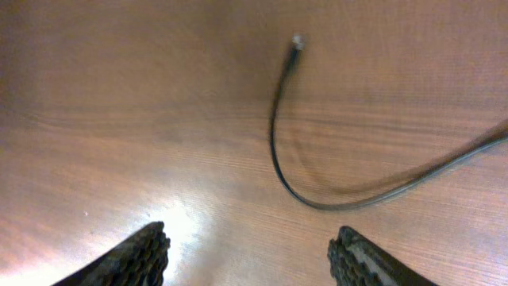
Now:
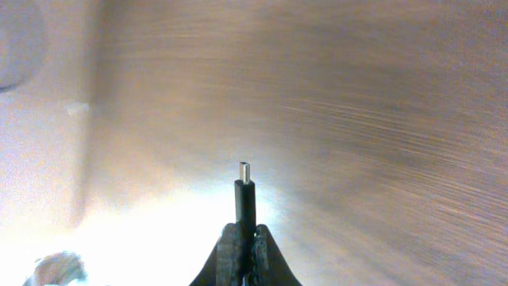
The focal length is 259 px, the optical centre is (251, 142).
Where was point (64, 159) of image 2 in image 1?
out of view
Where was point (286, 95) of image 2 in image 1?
[230, 29]
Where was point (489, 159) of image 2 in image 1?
[367, 25]
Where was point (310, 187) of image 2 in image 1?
[263, 90]
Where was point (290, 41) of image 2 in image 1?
out of view
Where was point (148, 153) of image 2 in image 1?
[89, 134]
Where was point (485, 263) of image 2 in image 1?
[377, 86]
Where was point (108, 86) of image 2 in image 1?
[11, 87]
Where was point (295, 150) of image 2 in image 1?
[245, 68]
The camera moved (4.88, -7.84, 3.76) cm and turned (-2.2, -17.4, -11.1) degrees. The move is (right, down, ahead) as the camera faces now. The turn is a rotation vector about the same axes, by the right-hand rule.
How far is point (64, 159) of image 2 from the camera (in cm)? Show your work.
In image 1: out of view, so can't triangulate
Depth by eye ~ 71.4 cm
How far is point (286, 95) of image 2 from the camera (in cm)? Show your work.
In image 1: (230, 29)
Lens distortion: small
Corrected for the turn = (230, 29) rotated by (2.2, 17.4, 11.1) degrees = (334, 19)
Parallax in y = 19 - 95 = -76 px
Pixels from centre = 19 - 142 = -123 px
Depth = (focal length * move down - pixels from centre * move ahead) / parallax = (259 * (-7.84) - (-123) * 3.76) / (-76) = (-2030.56 - (-462.48)) / (-76) = -1568.08 / (-76) = 20.6 cm
